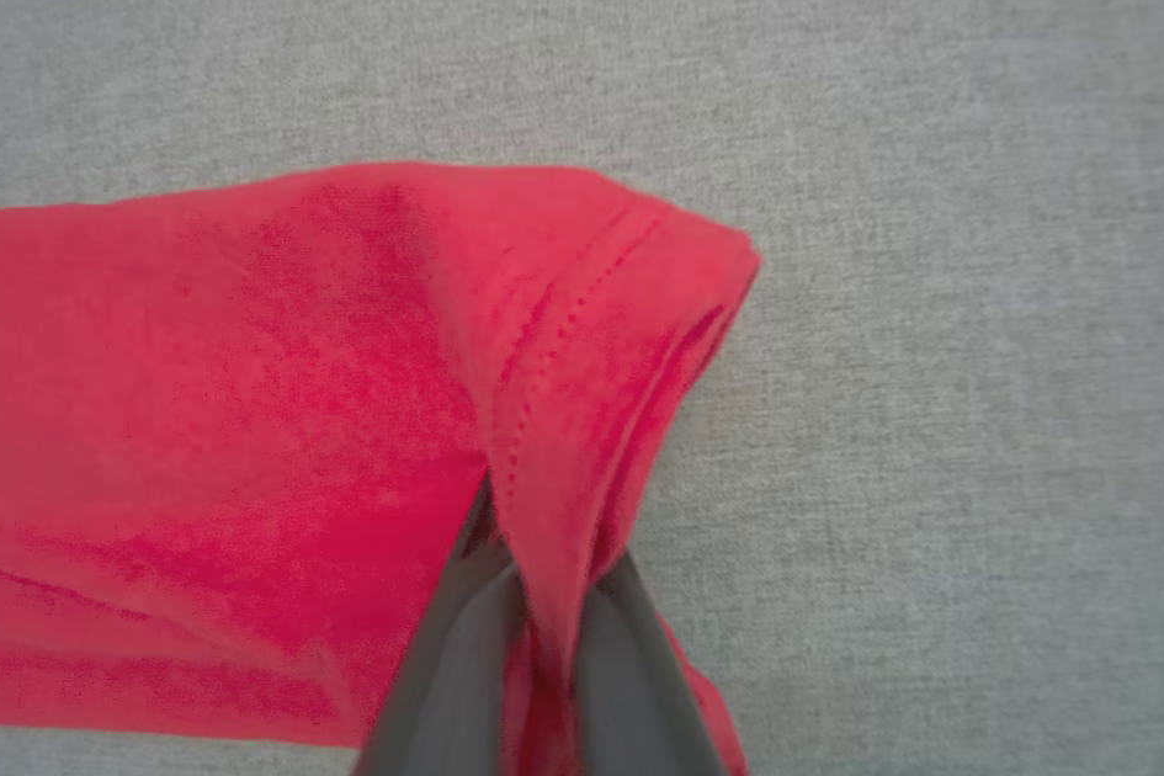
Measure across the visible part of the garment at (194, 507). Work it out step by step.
Physical size: about 13.7 cm
Edge pixels: (154, 730), (253, 185)
Apparent size = sqrt((253 - 154)^2 + (730 - 185)^2) = 554 px
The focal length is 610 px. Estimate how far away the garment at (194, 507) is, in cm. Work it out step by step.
Distance = focal length * physical size / apparent size = 610 * 13.7 / 554 = 15.1 cm
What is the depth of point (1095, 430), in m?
0.123
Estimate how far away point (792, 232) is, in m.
0.133
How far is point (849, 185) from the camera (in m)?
0.132
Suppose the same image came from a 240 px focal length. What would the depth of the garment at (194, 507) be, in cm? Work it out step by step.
Distance = focal length * physical size / apparent size = 240 * 13.7 / 554 = 5.9 cm
